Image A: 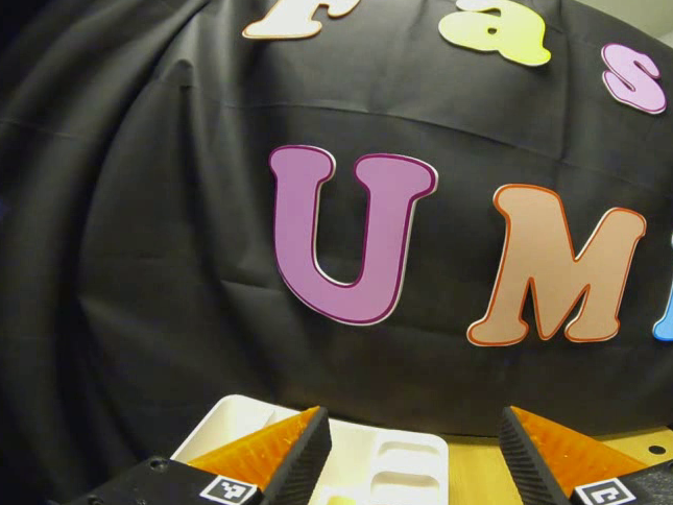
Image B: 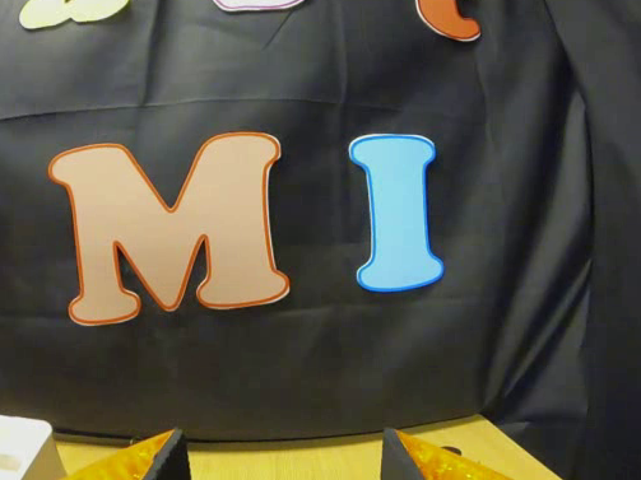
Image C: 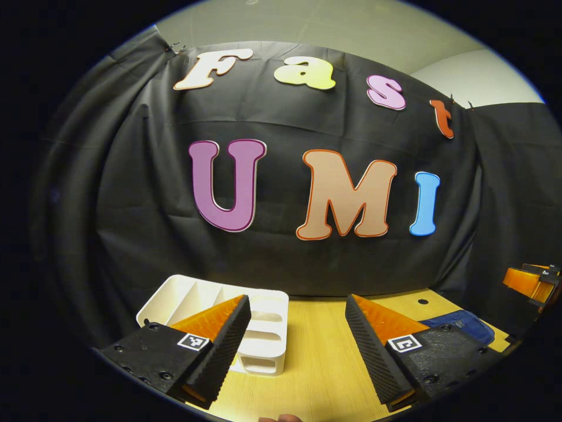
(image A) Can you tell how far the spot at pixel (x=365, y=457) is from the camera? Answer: approx. 42.7 cm
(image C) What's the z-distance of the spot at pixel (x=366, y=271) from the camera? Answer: approx. 59.6 cm
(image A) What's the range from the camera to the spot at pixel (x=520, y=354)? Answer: approx. 49.7 cm
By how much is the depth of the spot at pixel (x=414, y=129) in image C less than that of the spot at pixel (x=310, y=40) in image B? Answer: 17.5 cm
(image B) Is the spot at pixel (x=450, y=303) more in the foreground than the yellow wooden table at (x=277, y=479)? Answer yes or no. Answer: no
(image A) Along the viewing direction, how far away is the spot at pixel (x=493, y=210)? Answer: approx. 45.4 cm
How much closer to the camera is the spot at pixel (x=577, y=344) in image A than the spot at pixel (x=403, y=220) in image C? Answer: 8.5 cm
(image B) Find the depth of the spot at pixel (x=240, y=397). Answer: approx. 63.2 cm
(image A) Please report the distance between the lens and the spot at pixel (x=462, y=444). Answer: approx. 59.6 cm
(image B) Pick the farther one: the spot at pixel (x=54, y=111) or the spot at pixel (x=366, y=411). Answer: the spot at pixel (x=366, y=411)
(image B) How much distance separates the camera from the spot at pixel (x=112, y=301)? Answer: approx. 56.3 cm
